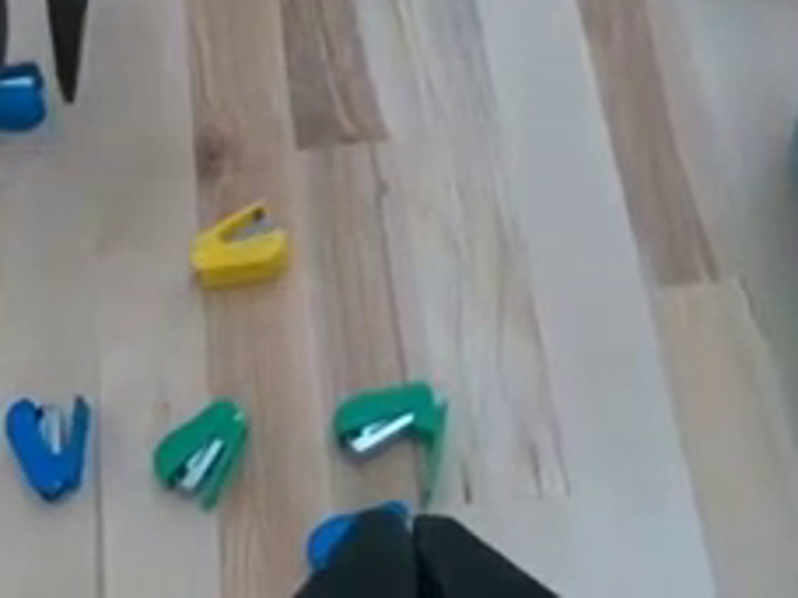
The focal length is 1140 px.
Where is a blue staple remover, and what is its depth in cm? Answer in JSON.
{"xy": [47, 445], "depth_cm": 42.9}
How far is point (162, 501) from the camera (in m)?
0.43
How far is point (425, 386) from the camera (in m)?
0.42
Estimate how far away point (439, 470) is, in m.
0.43
